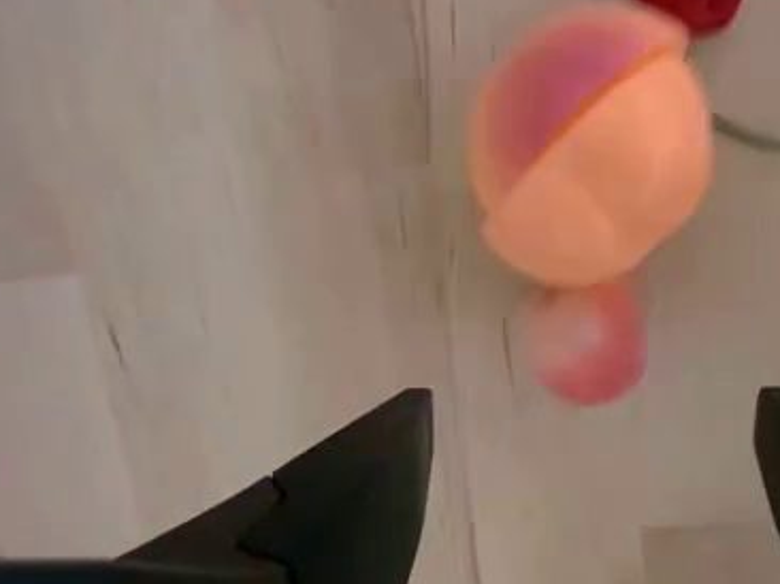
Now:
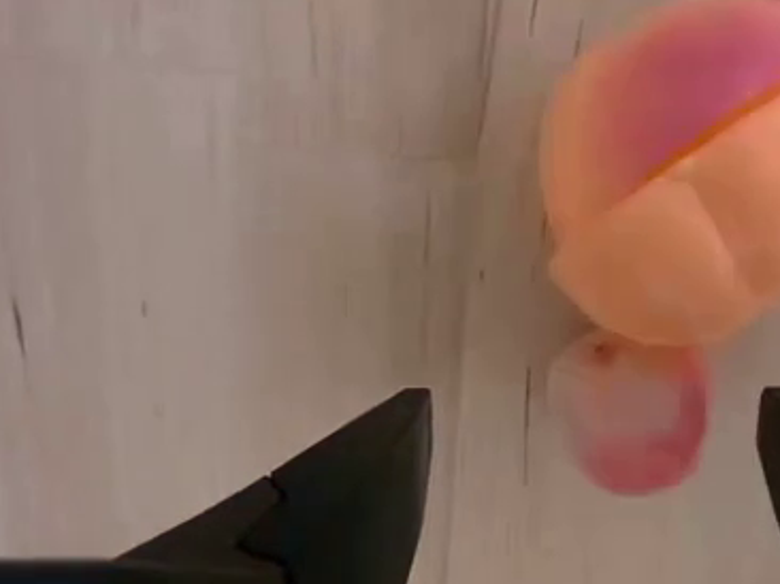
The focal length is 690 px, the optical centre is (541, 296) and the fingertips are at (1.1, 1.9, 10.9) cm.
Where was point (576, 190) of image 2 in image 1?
[488, 179]
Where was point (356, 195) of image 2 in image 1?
[343, 204]
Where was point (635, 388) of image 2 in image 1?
[580, 321]
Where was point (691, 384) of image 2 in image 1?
[622, 310]
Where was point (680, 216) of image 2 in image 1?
[562, 188]
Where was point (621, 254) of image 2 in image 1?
[528, 222]
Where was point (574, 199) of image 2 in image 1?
[488, 186]
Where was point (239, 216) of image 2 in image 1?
[258, 235]
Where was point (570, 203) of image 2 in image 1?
[486, 189]
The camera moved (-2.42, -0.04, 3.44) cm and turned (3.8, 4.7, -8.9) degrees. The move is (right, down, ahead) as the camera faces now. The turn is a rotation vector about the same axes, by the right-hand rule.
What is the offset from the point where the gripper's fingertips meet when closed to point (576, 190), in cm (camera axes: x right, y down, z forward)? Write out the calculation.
Match in image 1: (488, 179)
Lens distortion: small
Without the rotation = (488, 179) rotated by (-3.8, -4.7, 8.9) degrees = (447, 214)
Parallax in x = 447 − 576 = -129 px
Pixels from centre = 447 − 541 = -94 px
Depth = (focal length × move right − pixels from centre × move ahead) ÷ parallax = (690 × (-2.42) − (-94) × 3.44) ÷ (-129) = (-1669.8 − (-323.36)) ÷ (-129) = -1346.44 ÷ (-129) = 10.4 cm
Right of the camera = (x − centre x) × depth ÷ focal length = (576 − 541) × 10.4 ÷ 690 = 0.5 cm
Down from the camera = (y − centre y) × depth ÷ focal length = (190 − 296) × 10.4 ÷ 690 = -1.6 cm
Offset = (right, down, depth) − fingertips = (0.5, -1.6, 10.4) − (1.1, 1.9, 10.9) = (-0.6, -3.5, -0.5) cm
Between the fingers? no
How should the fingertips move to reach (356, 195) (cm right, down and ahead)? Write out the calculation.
Match in image 1: (343, 204)
Lens distortion: small
Without the rotation = (343, 204) rotated by (-3.8, -4.7, 8.9) degrees = (296, 214)
Parallax in x = 296 − 356 = -60 px
Pixels from centre = 296 − 541 = -245 px
Depth = (focal length × move right − pixels from centre × move ahead) ÷ parallax = (690 × (-2.42) − (-245) × 3.44) ÷ (-60) = (-1669.8 − (-842.8)) ÷ (-60) = -827 ÷ (-60) = 13.8 cm
Right of the camera = (x − centre x) × depth ÷ focal length = (356 − 541) × 13.8 ÷ 690 = -3.7 cm
Down from the camera = (y − centre y) × depth ÷ focal length = (195 − 296) × 13.8 ÷ 690 = -2.0 cm
Offset = (right, down, depth) − fingertips = (-3.7, -2.0, 13.8) − (1.1, 1.9, 10.9) = (-4.8, -3.9, 2.9) cm
Between the fingers? no
